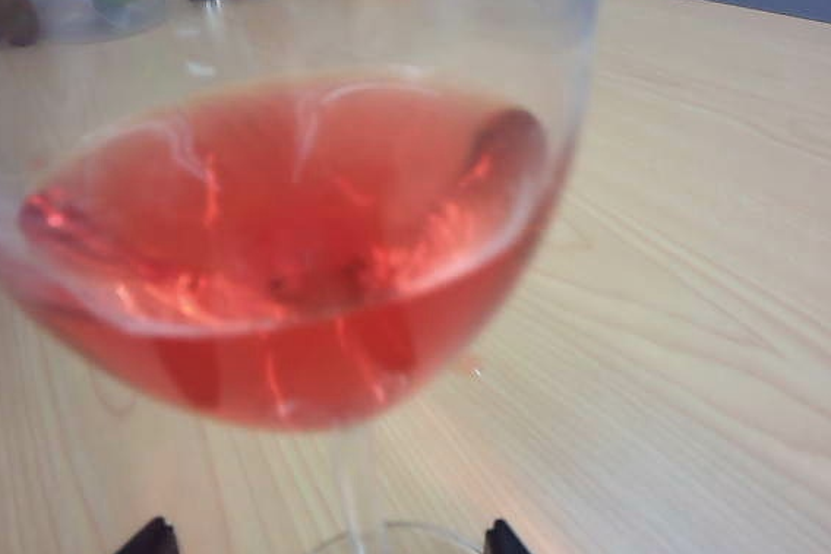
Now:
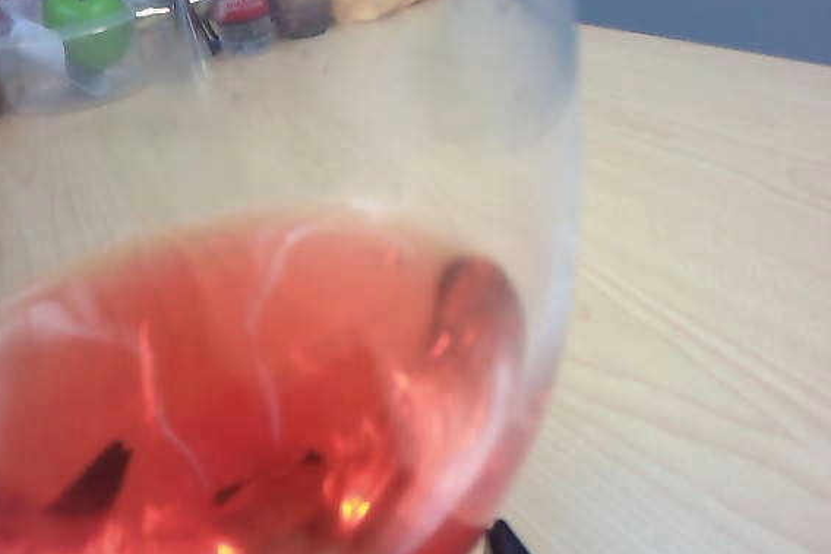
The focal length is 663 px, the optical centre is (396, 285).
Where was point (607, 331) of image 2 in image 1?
[608, 259]
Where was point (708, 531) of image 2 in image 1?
[696, 428]
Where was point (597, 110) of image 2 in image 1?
[605, 60]
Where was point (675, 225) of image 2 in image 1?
[676, 167]
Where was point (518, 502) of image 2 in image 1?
[519, 398]
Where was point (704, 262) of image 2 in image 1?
[703, 200]
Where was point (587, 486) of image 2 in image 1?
[585, 390]
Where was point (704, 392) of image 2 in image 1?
[698, 313]
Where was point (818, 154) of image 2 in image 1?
[818, 105]
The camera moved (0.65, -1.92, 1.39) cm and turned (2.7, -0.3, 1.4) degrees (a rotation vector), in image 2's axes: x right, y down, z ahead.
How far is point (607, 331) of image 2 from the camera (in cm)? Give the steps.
Same point in image 1: (608, 259)
Lens distortion: small
Corrected for the turn = (608, 259) rotated by (-2.7, 0.3, -1.4) degrees = (611, 285)
Parallax in y = 285 - 331 = -46 px
Pixels from centre = 285 - 285 = 0 px
Depth = (focal length * move down - pixels from centre * move ahead) / parallax = (663 * (-1.92) - 0 * 1.39) / (-46) = (-1272.96 - 0) / (-46) = -1272.96 / (-46) = 27.7 cm
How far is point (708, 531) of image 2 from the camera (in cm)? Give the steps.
Same point in image 1: (696, 428)
Lens distortion: small
Corrected for the turn = (696, 428) rotated by (-2.7, 0.3, -1.4) degrees = (707, 454)
Parallax in y = 454 - 531 = -77 px
Pixels from centre = 454 - 285 = 169 px
Depth = (focal length * move down - pixels from centre * move ahead) / parallax = (663 * (-1.92) - 169 * 1.39) / (-77) = (-1272.96 - 234.91) / (-77) = -1507.87 / (-77) = 19.6 cm
